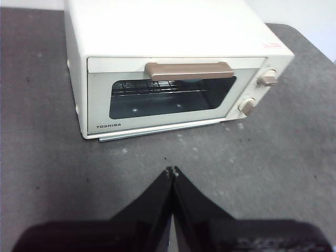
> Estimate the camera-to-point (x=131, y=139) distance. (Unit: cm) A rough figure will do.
The camera is 47 centimeters from point (x=131, y=139).
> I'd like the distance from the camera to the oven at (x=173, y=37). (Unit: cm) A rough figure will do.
Depth: 35 centimeters.
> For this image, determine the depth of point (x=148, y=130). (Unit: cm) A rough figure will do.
45 centimeters or so.
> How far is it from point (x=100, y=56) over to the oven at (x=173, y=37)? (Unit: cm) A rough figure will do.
roughly 12 centimeters
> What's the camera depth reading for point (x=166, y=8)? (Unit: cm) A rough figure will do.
Estimated at 40 centimeters.
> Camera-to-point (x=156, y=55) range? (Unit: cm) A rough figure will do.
It's 32 centimeters away.
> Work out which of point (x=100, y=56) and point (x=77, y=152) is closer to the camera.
Point (x=100, y=56) is closer to the camera.
